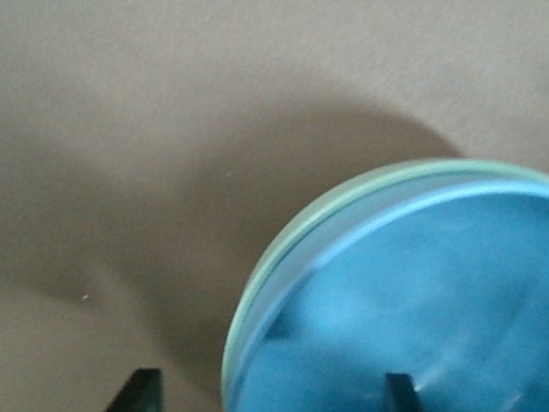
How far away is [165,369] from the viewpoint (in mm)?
221

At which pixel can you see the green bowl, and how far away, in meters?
(335, 200), 0.152 meters

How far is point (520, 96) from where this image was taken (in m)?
0.200

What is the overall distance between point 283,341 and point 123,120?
0.297 ft

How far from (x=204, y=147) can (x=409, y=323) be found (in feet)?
0.315

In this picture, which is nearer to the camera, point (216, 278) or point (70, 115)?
point (70, 115)

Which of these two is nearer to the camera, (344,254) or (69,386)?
(344,254)

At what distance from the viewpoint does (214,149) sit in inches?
7.74

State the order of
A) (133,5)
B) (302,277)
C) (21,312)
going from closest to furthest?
(302,277) → (133,5) → (21,312)

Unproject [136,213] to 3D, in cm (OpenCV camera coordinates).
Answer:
(-4.8, 0.3, 20.1)

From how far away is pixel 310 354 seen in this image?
19.1 cm

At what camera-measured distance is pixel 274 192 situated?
20.3cm

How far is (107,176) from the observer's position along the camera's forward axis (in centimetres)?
19.6

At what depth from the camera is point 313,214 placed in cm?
15.4

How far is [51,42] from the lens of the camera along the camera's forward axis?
0.597 feet

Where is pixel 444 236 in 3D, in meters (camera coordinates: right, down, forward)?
(0.058, 0.010, 0.188)

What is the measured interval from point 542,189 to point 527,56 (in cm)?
7.7

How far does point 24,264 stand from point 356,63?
135 mm
